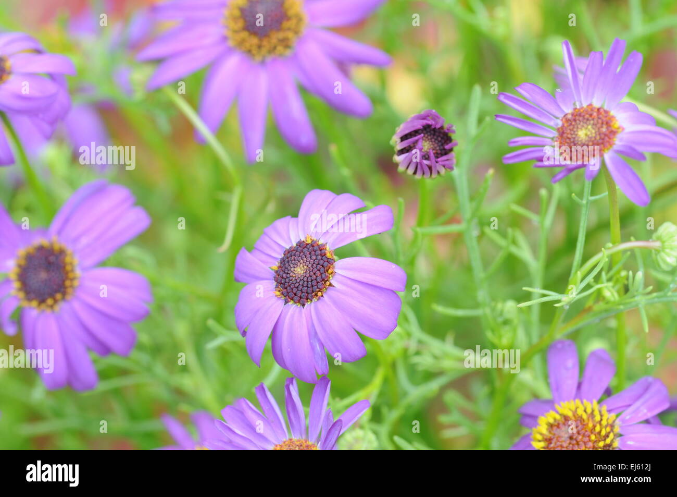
Q1. How long would a straight line from the flower stem at column 616, row 259 to pixel column 321, row 57 be (cm)?
A1. 5.7 cm

Q2. Which object lies further away from the lens, pixel column 288, row 33 or the purple daisy flower at column 317, row 286?
A2. Pixel column 288, row 33

Q3. what depth is the flower stem at column 616, row 259 at
(in cm)
A3. 13.1 cm

Q4. depth of the yellow and brown disc florets at column 576, row 428
(in cm)
A4. 13.1 cm

Q5. What's the as-the-crow-flies distance from the purple daisy flower at column 317, row 286 to the yellow and brown disc florets at column 576, row 428 (cm)?
A5. 3.6 cm

Q6. Could you estimate how far pixel column 185, row 7 is from the camera (cm)?
A6. 16.9 cm

Q7. Tell me the distance between the camera and pixel column 316, row 358. (in cm)
A7. 12.7 cm

